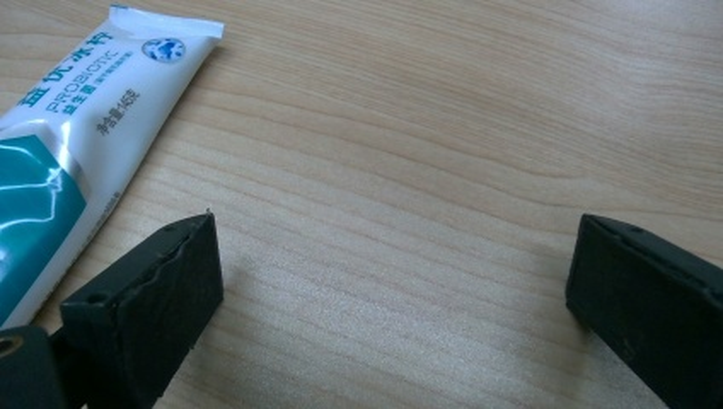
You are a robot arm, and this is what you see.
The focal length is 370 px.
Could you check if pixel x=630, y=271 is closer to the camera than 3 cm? no
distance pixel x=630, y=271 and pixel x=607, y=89 91 mm
